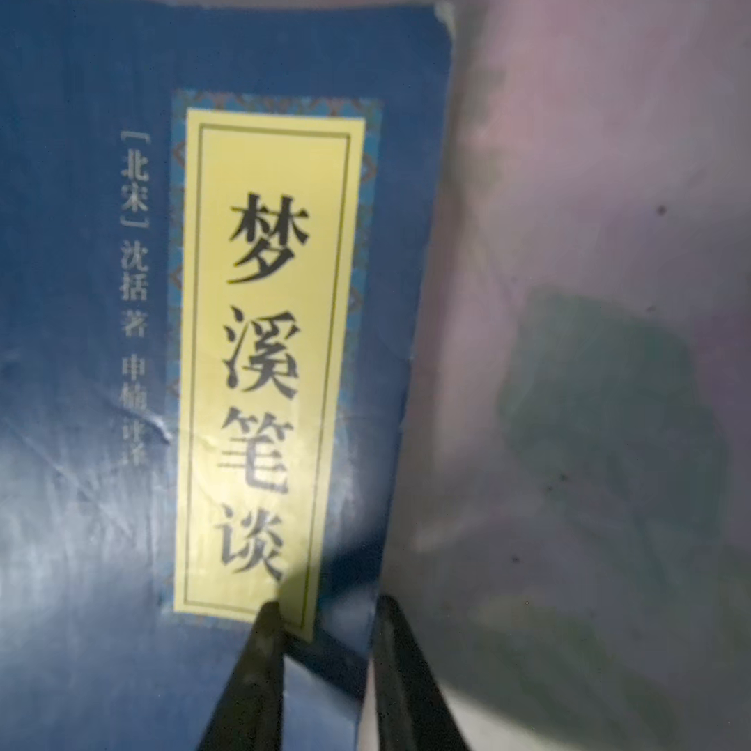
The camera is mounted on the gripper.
Operator: Please report the left/right offset of the book from the gripper.
Robot: 4.9 centimetres left
Operator: From the gripper's perspective, how far above or below its aim is the book?
Robot: 6.6 centimetres up
